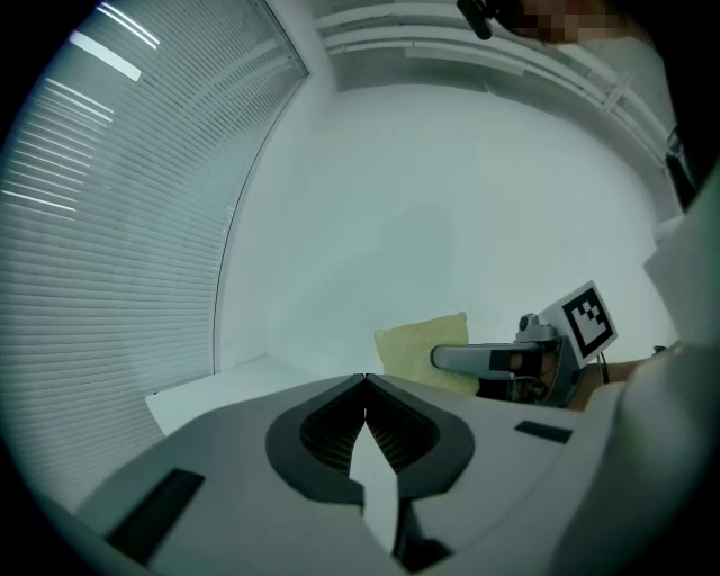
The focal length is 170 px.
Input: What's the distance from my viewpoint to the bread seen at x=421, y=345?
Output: 18.1 centimeters
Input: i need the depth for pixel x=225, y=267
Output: 55.3 centimeters
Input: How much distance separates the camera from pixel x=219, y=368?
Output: 53.6 centimeters
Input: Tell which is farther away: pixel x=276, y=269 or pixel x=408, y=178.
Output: pixel x=276, y=269
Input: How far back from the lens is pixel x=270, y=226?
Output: 72.5 centimeters
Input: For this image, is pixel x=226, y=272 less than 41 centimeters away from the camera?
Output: nope
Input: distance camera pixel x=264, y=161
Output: 59.1 centimeters
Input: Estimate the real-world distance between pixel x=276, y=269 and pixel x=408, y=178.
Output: 76.5 centimeters
